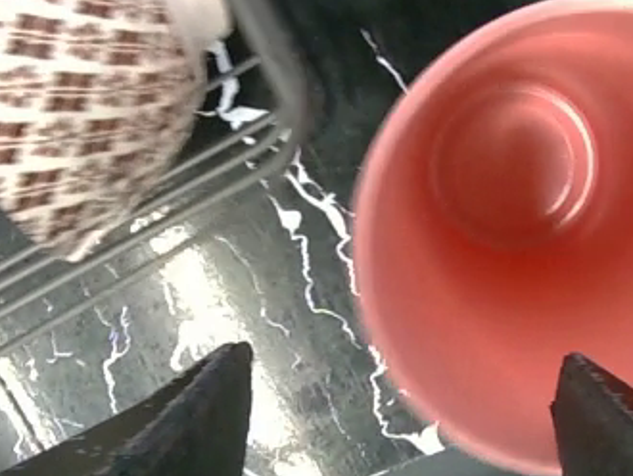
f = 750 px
closest to lens, the pink plastic cup located at <601, 219> or the point at <344, 425>: pink plastic cup located at <601, 219>
the point at <367, 461> depth (cm): 28
camera range gap the point at <415, 438> over the point at <534, 62> (cm): 6
camera depth of the point at <426, 430> (cm): 27
greater camera distance (the point at <169, 8>, the point at <290, 91>): point at <290, 91>
3D dist the pink plastic cup located at <601, 219> to the point at <415, 438> (cm): 11
spatial distance the point at <367, 461> to the point at <290, 91> (cm): 14
